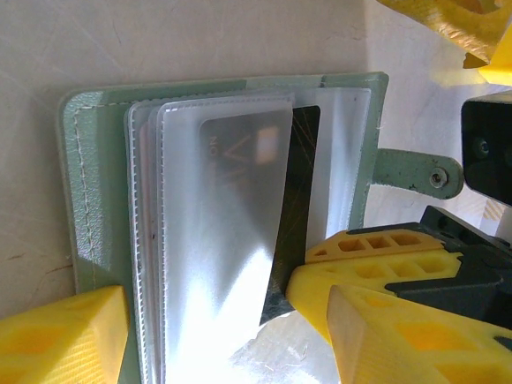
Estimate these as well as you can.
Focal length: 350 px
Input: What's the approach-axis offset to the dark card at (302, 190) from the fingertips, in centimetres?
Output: 4.3
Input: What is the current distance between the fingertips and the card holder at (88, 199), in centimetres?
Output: 4.5
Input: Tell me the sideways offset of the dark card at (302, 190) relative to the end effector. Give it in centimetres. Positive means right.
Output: 2.8
